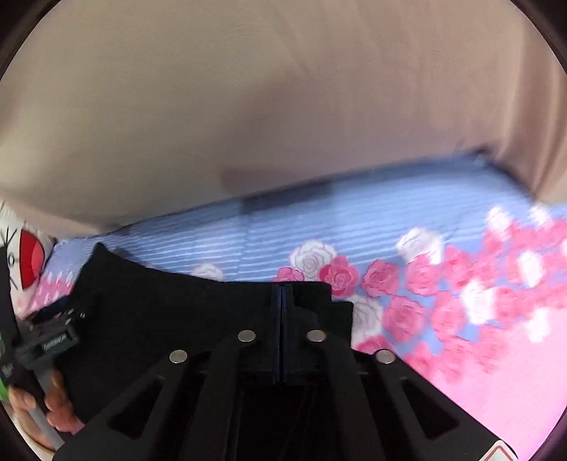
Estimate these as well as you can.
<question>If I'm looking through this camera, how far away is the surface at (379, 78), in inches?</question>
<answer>3.3</answer>
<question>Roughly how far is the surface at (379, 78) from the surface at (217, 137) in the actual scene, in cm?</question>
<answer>9.8</answer>
